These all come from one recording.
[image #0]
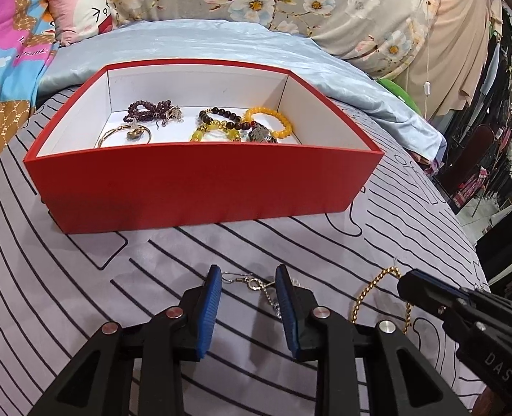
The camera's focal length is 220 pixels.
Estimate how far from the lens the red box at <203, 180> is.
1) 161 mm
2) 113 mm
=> 2) 113 mm
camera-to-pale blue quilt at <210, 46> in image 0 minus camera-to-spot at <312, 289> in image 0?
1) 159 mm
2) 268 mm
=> 2) 268 mm
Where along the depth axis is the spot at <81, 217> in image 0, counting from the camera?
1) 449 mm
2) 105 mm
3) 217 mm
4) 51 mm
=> 2) 105 mm
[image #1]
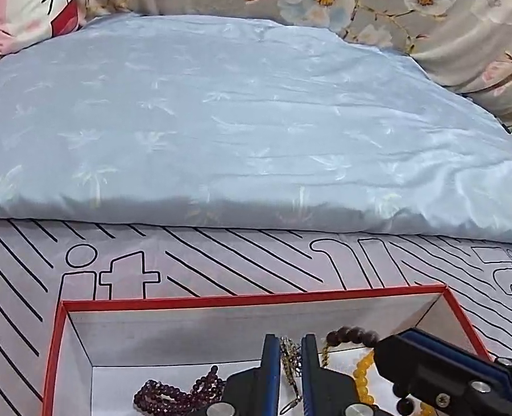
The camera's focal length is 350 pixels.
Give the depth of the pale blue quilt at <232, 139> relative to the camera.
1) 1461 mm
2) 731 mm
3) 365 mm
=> 3) 365 mm
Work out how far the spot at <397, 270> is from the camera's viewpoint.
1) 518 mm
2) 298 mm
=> 2) 298 mm
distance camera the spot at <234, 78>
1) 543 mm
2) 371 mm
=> 1) 543 mm
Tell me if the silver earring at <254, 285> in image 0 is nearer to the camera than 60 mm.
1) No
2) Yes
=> 1) No
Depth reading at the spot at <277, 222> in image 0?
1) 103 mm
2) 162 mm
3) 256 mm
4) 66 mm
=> 2) 162 mm
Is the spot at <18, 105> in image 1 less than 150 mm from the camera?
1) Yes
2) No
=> 2) No
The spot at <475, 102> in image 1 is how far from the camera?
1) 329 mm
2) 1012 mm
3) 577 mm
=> 2) 1012 mm
